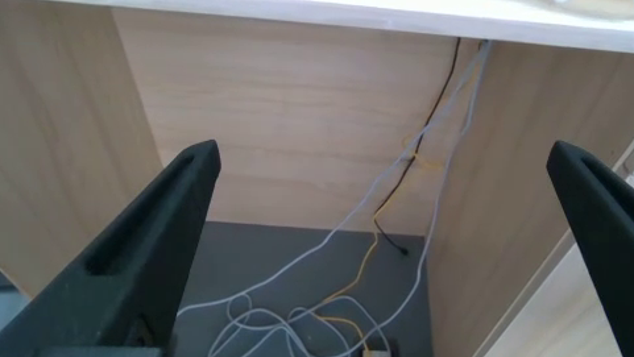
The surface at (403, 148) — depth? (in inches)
42.3 in
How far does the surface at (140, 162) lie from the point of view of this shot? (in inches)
42.2 in
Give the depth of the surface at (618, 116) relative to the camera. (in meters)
0.434 m
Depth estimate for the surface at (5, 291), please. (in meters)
1.262 m
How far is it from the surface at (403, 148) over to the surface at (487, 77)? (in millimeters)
291 mm
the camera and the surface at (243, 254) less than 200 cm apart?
yes
